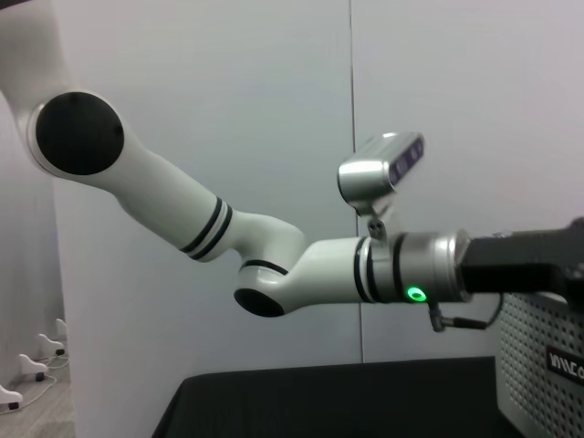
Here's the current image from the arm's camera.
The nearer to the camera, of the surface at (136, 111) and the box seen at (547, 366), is the box seen at (547, 366).
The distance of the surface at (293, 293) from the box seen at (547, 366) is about 0.226 metres.
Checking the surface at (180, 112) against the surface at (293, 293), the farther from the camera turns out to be the surface at (180, 112).
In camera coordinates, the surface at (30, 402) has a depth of 2.559 metres.
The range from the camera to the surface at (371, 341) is 0.772 metres.
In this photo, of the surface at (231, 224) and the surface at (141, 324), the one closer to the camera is the surface at (231, 224).
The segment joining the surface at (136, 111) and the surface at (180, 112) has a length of 0.055 metres.
